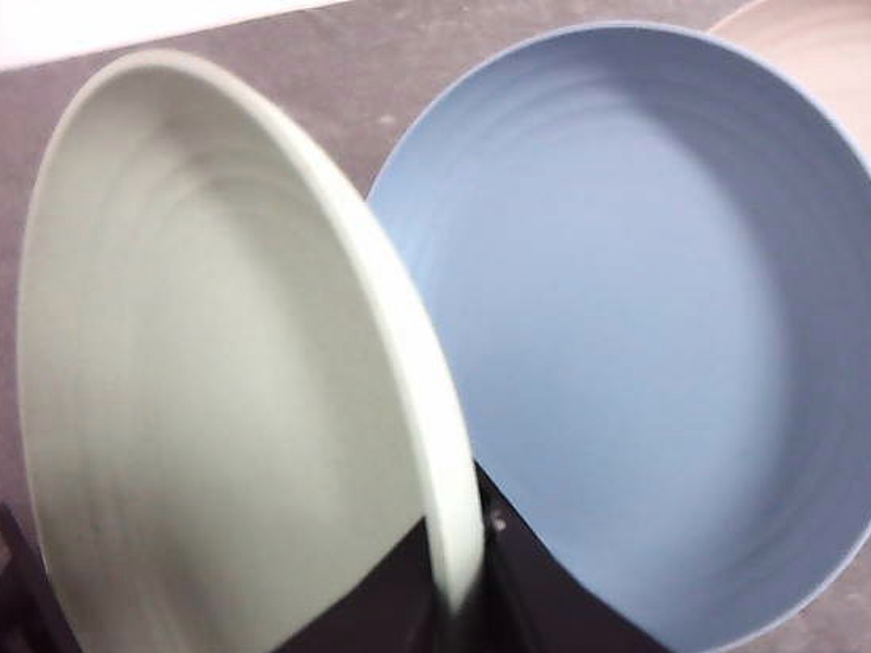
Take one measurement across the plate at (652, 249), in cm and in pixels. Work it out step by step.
Physical size ≈ 18.1 cm
Opposite edges: (558, 32), (797, 608)
Apparent size = √((797 − 558)² + (608 − 32)²) = 624 px
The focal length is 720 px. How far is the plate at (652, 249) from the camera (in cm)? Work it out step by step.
Depth = focal length × physical size / apparent size = 720 × 18.1 / 624 = 20.9 cm
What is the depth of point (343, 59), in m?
0.503
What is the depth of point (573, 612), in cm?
8.0
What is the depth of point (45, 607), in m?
0.199
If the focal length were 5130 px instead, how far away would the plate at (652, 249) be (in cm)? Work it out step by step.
Depth = focal length × physical size / apparent size = 5130 × 18.1 / 624 = 148.8 cm
